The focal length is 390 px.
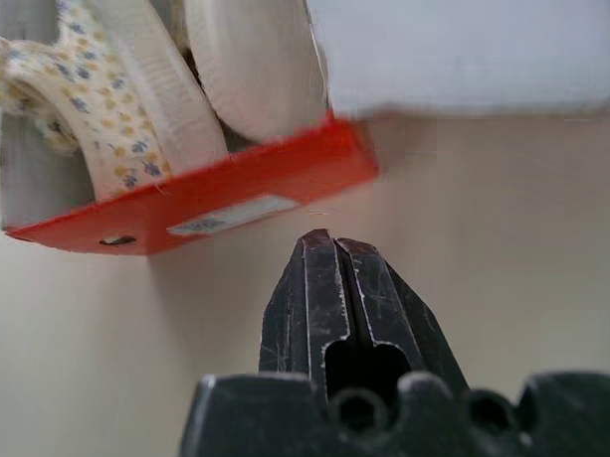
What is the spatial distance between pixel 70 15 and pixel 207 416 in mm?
192

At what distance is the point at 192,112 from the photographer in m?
0.168

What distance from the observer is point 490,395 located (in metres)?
0.053

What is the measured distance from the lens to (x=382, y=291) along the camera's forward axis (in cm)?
6.9

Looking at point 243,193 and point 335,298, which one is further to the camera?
point 243,193

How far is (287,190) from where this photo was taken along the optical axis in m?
0.164

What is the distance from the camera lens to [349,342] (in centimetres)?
6.0

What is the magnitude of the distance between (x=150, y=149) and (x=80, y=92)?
3.6 cm

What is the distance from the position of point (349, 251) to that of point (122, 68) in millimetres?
147

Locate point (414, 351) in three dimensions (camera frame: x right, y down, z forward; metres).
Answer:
(0.017, 0.019, 0.060)

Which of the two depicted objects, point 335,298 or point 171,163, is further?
point 171,163

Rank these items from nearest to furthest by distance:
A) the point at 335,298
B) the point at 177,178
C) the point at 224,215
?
the point at 335,298 → the point at 177,178 → the point at 224,215

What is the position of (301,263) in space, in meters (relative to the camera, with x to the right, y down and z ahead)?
(-0.001, 0.007, 0.074)

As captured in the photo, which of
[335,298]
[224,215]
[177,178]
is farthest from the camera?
[224,215]

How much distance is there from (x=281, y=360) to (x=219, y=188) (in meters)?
0.090

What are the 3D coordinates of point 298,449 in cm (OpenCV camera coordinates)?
(-0.1, 2.5, 4.4)

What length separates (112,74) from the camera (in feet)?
0.554

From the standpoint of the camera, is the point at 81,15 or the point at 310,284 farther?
the point at 81,15

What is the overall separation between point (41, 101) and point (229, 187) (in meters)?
0.093

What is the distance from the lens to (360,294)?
0.224ft

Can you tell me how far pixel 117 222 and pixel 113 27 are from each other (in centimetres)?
8.9

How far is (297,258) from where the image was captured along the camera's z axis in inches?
3.00

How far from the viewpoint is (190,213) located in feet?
0.548
